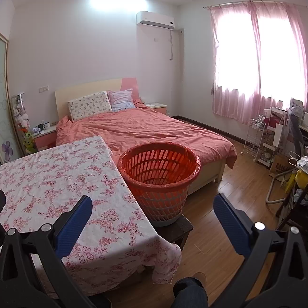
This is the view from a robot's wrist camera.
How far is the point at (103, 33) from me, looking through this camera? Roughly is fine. approx. 1.8m
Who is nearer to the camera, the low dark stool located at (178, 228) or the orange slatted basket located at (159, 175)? the low dark stool
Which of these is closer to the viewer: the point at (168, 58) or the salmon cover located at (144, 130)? the salmon cover located at (144, 130)
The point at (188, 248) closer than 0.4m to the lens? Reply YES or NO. NO
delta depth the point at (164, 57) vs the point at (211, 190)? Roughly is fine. approx. 1.3m
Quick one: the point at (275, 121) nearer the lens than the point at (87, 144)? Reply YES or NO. NO
